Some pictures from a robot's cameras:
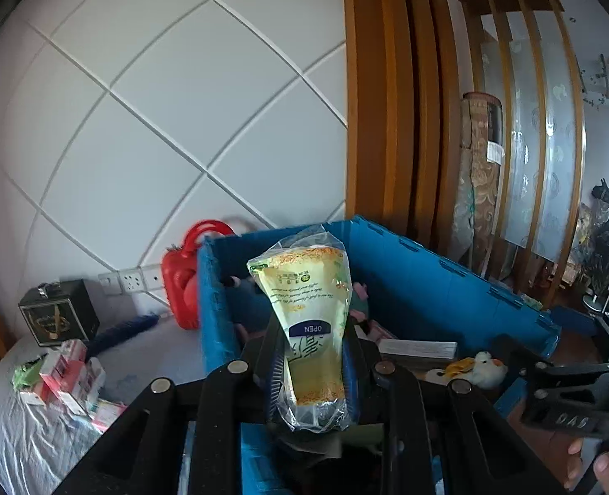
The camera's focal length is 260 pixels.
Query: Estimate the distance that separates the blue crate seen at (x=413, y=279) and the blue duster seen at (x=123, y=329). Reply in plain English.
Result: The vector from the blue crate seen at (x=413, y=279) to the blue duster seen at (x=123, y=329) has a length of 32.2 inches.
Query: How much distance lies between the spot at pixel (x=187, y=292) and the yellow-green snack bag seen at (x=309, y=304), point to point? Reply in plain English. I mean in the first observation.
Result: A string stretched from the spot at pixel (x=187, y=292) to the yellow-green snack bag seen at (x=309, y=304) would measure 24.1 inches.
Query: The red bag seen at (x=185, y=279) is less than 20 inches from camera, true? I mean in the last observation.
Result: no
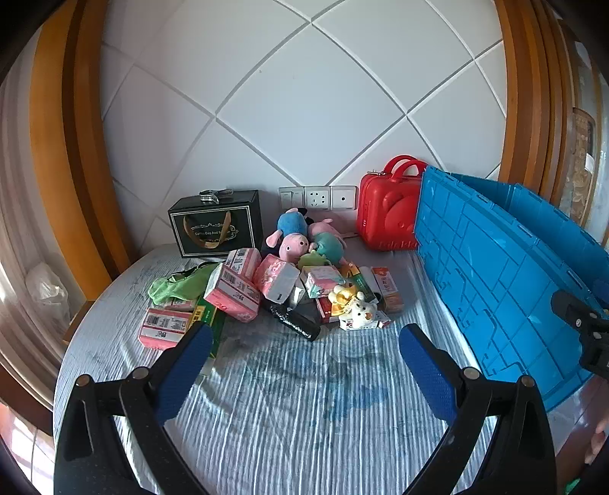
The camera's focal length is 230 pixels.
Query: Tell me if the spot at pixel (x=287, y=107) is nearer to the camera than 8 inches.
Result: no
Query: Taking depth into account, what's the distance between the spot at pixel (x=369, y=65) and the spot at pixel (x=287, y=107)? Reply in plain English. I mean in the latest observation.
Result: The spot at pixel (x=287, y=107) lies at a distance from the spot at pixel (x=369, y=65) of about 9.0 inches.
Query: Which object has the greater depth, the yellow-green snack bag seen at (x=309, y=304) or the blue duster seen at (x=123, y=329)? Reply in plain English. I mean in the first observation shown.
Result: Between the yellow-green snack bag seen at (x=309, y=304) and the blue duster seen at (x=123, y=329), the one lying at greater depth is the blue duster.
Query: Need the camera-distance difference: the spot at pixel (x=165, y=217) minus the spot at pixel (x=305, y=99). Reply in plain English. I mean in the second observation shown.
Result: Taking the spot at pixel (x=305, y=99) as the reference, the spot at pixel (x=165, y=217) is farther away by 5.4 inches.
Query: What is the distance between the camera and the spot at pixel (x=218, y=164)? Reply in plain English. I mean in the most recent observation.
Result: The estimated depth of the spot at pixel (x=218, y=164) from the camera is 22.9 inches.
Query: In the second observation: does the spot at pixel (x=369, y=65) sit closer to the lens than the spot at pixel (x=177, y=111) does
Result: yes
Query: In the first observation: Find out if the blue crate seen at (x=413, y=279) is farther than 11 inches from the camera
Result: yes
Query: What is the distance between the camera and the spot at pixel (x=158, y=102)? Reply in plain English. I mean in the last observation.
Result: The camera sees the spot at pixel (x=158, y=102) at a depth of 17.0 inches.
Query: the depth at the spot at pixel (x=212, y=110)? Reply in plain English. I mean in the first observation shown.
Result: Looking through the camera, the spot at pixel (x=212, y=110) is about 24.3 inches away.
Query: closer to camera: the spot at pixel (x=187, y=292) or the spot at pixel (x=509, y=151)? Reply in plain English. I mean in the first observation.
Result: Of the spot at pixel (x=187, y=292) and the spot at pixel (x=509, y=151), the lower depth value goes to the spot at pixel (x=187, y=292).
